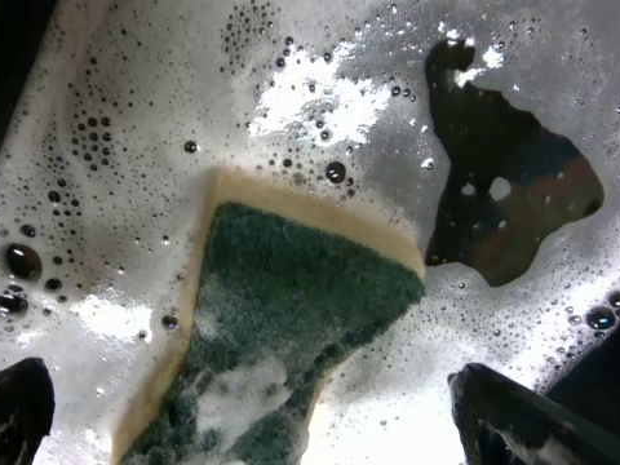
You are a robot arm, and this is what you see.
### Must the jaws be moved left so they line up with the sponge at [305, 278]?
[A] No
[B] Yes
A

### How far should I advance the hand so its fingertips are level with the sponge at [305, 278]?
0.3 in

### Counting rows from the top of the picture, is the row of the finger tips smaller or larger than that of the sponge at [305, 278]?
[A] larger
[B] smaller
A

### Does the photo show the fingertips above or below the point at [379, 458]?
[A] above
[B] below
A

